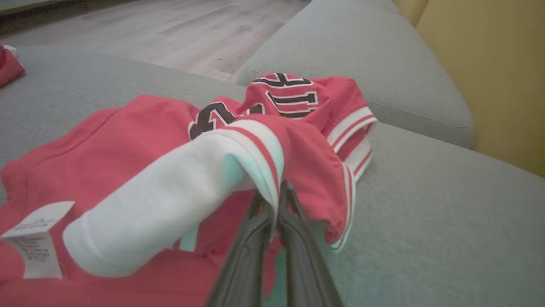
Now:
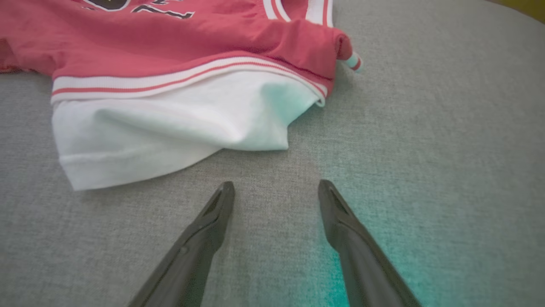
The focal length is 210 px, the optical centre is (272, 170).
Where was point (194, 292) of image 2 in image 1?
on the gripper
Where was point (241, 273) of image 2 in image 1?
out of view
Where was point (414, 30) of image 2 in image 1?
[492, 255]
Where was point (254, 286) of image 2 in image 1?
out of view
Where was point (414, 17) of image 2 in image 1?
[490, 230]
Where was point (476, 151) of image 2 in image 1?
out of view
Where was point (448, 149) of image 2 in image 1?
out of view
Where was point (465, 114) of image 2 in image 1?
out of view
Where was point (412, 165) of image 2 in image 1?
out of view
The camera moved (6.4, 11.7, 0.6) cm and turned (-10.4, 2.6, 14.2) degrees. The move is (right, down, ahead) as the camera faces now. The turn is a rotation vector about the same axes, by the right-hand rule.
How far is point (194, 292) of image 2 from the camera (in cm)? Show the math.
Same point in image 1: it moves with the camera, so can't triangulate
Depth ≈ 6.4 cm
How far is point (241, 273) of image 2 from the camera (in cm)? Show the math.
Same point in image 1: out of view, so can't triangulate
Depth ≈ 9.0 cm
